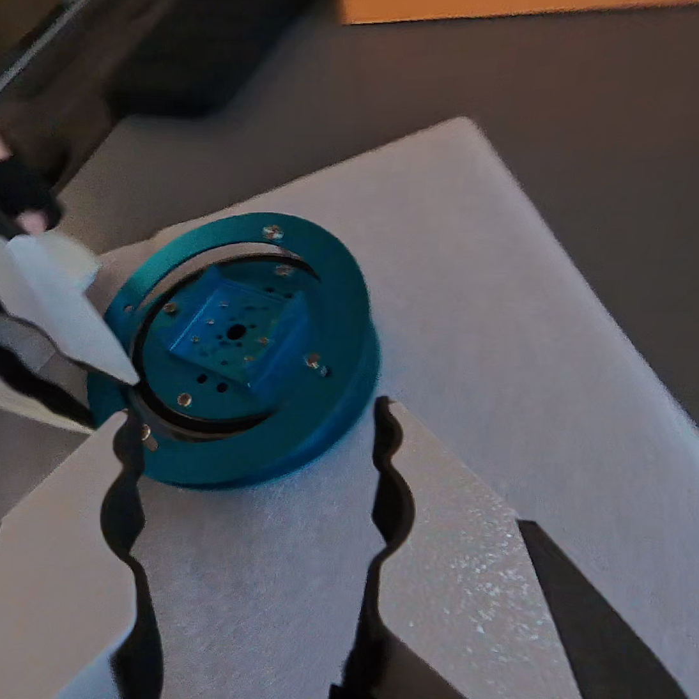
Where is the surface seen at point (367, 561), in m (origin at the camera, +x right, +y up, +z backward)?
(0.005, -0.072, -0.167)

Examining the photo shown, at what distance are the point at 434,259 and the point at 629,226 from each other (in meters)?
0.075

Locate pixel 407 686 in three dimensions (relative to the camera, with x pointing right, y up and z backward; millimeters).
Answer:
(8, -45, -63)

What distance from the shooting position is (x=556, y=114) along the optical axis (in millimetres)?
292

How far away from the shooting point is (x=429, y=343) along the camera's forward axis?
0.218m

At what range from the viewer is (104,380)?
0.656ft

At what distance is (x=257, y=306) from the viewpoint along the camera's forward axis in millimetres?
211

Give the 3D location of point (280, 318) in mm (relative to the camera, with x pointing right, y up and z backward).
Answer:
(-28, 11, -199)

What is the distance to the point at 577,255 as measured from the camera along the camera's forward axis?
237mm

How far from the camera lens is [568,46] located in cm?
32.3

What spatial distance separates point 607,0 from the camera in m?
0.330

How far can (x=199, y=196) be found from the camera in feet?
0.996

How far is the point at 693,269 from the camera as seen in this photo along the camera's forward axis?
225mm
